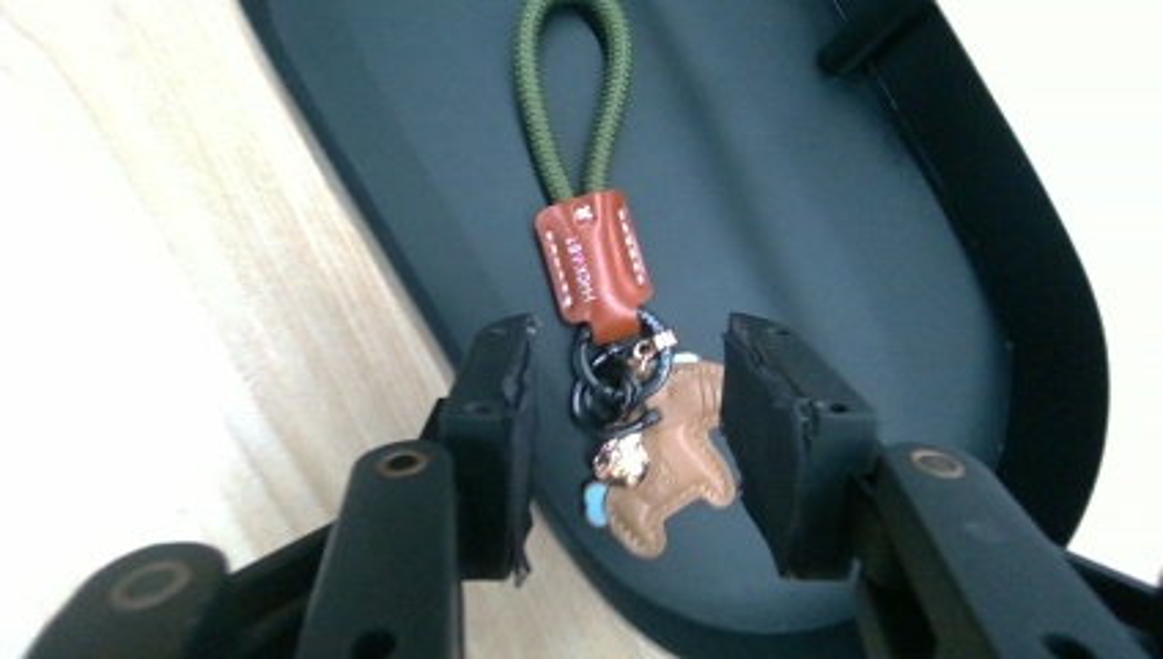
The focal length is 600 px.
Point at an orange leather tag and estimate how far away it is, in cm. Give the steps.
Position in the image: (604, 286)
Endpoints: (575, 198), (619, 340)
Apparent size = √((619 − 575)² + (340 − 198)²) = 149 px
Real size ≈ 4.1 cm
Distance = focal length × real size ÷ apparent size = 600 × 4.1 ÷ 149 = 16.5 cm
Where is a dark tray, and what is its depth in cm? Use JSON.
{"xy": [846, 215], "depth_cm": 18.1}
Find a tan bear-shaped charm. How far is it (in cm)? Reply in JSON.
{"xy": [689, 476], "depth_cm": 16.9}
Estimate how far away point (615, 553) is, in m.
0.169
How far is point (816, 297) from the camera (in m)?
0.179
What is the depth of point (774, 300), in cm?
17.8
